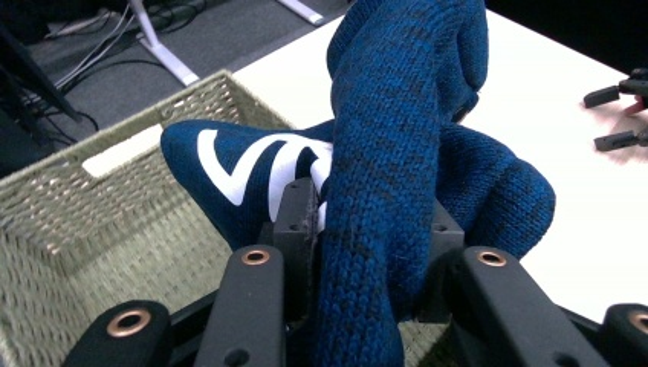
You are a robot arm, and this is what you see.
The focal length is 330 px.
> Depth estimate for pixel (546, 94), please. I need it in cm. Answer in JSON.
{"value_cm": 52.0}
> What's the distance from my viewpoint to pixel (71, 115) in cm? Answer in JSON.
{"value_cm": 119.0}
> Tell me if pixel (609, 133) is nearer to the camera than 70 centimetres. Answer in JSON.
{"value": true}
> So how far away from us is pixel (547, 199) in this picture in cm? Answer in JSON.
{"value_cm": 9.1}
> Which is nearer to the camera, would you say: pixel (558, 350) or pixel (40, 19)? Answer in JSON.
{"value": "pixel (558, 350)"}
> the camera and pixel (249, 32) more than 400 centimetres apart? Answer in JSON.
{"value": false}
> How far would I have to move to get from pixel (40, 19) to pixel (558, 350) in a straight line in cm? Answer in JSON.
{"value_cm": 225.0}
> How far apart are pixel (546, 94) and pixel (249, 32) in real space, point to point in cm? Answer in JSON.
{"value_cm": 154.8}
